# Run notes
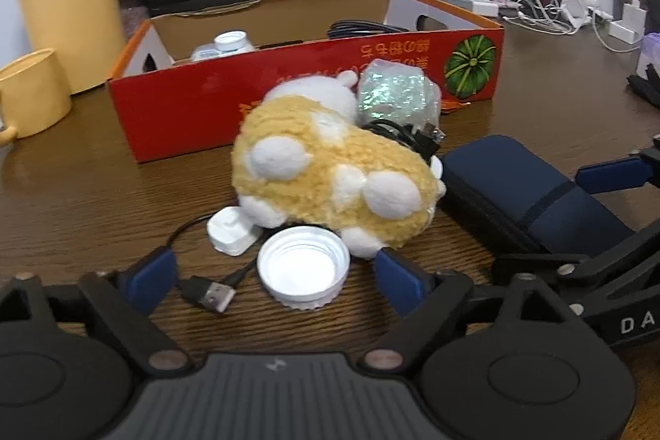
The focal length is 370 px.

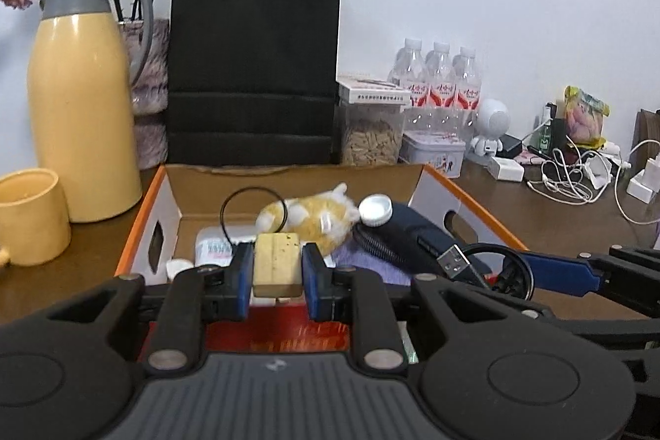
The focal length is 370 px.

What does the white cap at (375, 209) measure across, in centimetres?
2.9
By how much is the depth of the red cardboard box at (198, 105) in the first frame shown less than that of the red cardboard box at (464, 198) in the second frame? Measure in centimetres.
10.8
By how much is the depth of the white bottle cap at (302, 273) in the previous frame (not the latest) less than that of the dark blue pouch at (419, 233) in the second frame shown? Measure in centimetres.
13.0
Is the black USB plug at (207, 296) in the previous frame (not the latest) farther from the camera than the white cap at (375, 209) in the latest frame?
nope
